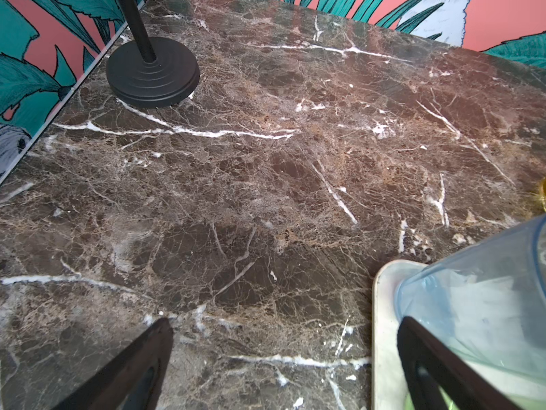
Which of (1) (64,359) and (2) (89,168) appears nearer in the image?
(1) (64,359)

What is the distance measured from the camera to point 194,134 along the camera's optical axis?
0.944ft

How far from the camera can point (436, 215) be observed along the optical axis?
27.0cm

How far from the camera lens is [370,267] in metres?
0.24

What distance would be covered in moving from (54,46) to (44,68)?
3.3 cm

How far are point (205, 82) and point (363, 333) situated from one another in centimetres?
34.4

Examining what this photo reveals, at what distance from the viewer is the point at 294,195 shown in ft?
0.88

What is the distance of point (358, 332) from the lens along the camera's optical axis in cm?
21.6

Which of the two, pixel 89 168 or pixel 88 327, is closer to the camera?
pixel 88 327

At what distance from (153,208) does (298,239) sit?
15.5 cm

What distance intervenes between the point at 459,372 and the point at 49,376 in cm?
27.0

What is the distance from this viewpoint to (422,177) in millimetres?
291

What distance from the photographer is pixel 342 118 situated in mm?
319

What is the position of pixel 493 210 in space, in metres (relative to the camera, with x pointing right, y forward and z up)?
(0.280, 0.280, -0.006)

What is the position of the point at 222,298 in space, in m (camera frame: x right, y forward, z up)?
(-0.046, 0.219, -0.081)

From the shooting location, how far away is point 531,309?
102mm
